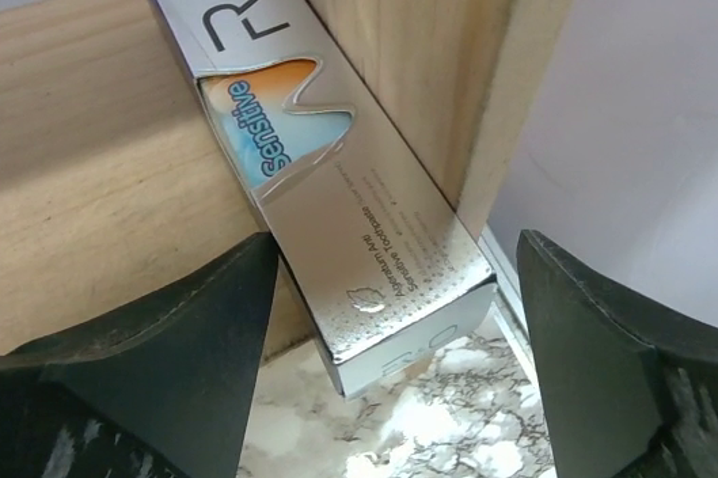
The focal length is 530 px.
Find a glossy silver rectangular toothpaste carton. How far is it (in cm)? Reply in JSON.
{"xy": [394, 280], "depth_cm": 14.2}
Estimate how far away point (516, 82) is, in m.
0.106
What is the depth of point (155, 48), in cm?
23.0
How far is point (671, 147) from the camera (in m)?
0.273
